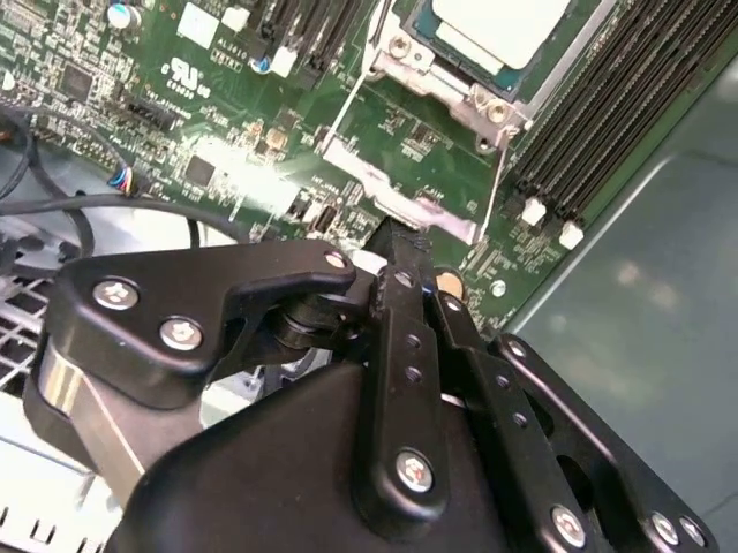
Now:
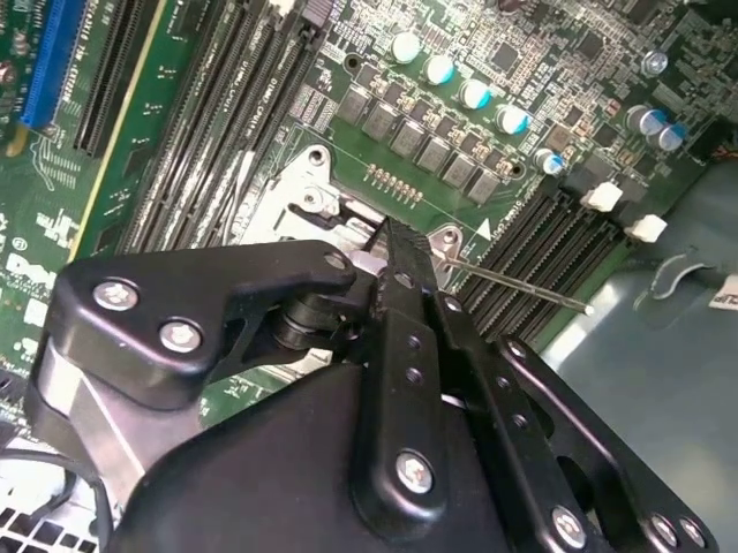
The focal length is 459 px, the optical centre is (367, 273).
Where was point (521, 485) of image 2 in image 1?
on the gripper
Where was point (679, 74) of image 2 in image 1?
out of view
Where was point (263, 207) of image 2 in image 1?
out of view
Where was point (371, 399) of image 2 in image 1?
on the gripper
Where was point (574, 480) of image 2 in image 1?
on the gripper
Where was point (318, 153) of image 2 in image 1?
out of view
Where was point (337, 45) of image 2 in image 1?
out of view
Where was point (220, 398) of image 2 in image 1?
[373, 135]
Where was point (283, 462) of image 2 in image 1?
on the gripper
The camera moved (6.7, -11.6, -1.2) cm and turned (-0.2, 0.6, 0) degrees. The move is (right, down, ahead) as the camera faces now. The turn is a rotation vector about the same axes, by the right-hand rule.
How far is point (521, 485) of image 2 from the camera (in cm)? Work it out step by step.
In image 1: it moves with the camera, so can't triangulate
Depth by eye ≈ 7.1 cm
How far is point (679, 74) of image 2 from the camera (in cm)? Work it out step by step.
In image 1: out of view, so can't triangulate
Depth by eye ≈ 14.7 cm
